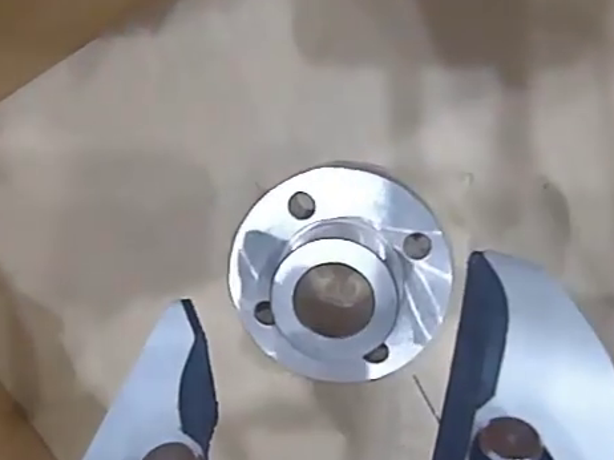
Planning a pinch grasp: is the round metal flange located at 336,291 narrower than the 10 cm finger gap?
Yep.
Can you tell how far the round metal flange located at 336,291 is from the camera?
About 0.160 m.
